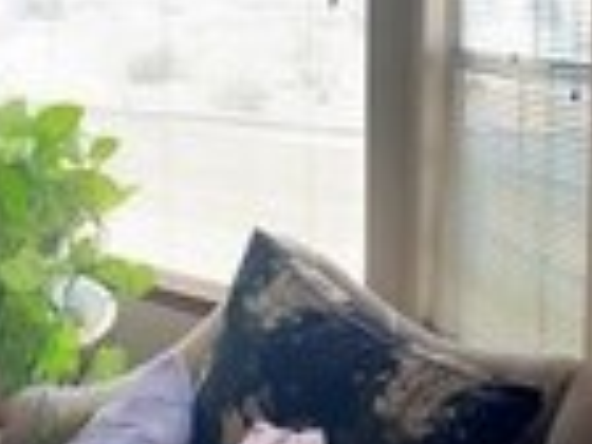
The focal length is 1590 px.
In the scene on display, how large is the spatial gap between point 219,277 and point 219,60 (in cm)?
47

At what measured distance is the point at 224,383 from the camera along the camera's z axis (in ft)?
6.59

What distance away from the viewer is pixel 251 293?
6.92ft

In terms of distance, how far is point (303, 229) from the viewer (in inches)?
131

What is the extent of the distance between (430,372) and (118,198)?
933 millimetres

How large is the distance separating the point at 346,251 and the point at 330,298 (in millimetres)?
1226

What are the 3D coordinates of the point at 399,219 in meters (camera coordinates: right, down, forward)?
(0.17, -0.01, 3.07)

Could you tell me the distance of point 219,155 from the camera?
355 cm

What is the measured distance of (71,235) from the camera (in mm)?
2569

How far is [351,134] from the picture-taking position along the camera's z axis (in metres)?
3.16

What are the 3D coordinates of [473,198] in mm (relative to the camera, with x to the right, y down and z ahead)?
(283, -43, 2920)

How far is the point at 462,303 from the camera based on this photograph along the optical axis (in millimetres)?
2999

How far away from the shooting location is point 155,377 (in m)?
2.07

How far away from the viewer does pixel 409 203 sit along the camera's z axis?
3047mm

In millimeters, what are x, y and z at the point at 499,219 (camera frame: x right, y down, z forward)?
(317, -7, 2845)

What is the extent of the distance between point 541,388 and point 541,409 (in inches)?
1.1

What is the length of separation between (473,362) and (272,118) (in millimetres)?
1662
